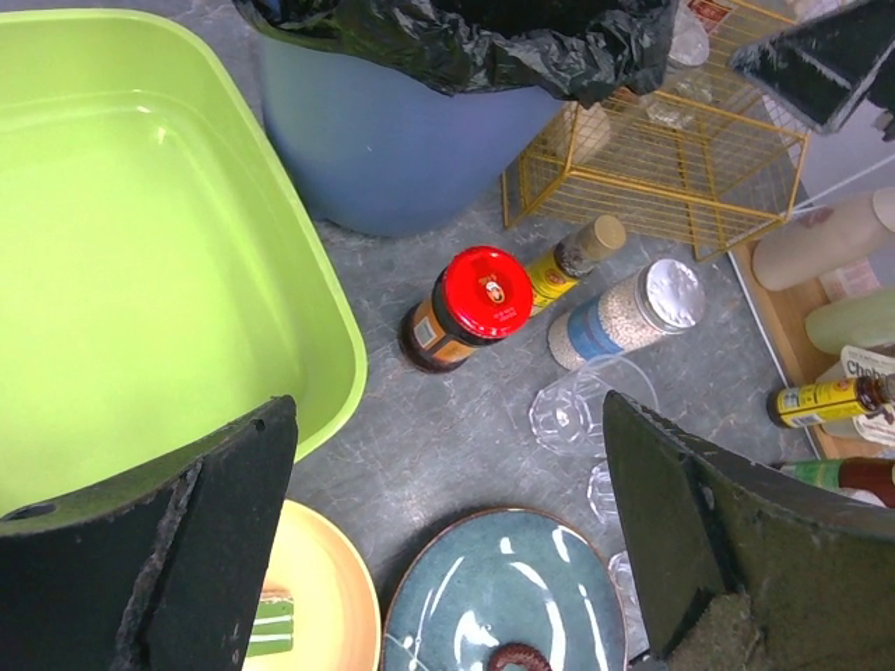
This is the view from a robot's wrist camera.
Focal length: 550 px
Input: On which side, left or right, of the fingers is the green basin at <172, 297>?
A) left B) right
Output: A)
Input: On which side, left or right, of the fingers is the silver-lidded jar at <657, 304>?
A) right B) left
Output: A)
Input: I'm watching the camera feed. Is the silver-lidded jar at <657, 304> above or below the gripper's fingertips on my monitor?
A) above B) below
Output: A)
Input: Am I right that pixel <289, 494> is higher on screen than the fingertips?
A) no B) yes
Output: A)
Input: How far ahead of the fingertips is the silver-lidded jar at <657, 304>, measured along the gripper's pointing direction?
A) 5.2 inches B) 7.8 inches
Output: B)
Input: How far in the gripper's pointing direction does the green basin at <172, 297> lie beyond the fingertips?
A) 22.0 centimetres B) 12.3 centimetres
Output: A)
